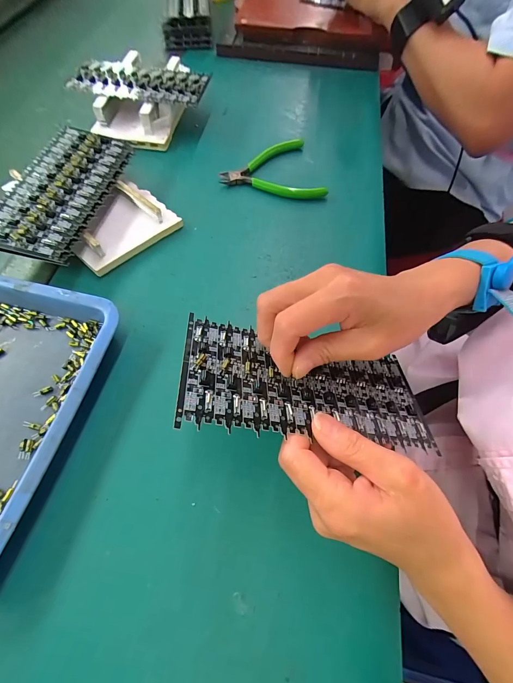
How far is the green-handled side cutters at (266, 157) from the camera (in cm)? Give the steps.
Edge pixels: (219, 174), (328, 193)
True size ≈ 12.5 cm
Size in pixels = sqrt((328 - 219)^2 + (193 - 174)^2) = 111 px
Focal length ≈ 310 px
Depth = focal length * true size / size in pixels = 310 * 12.5 / 111 = 34.9 cm
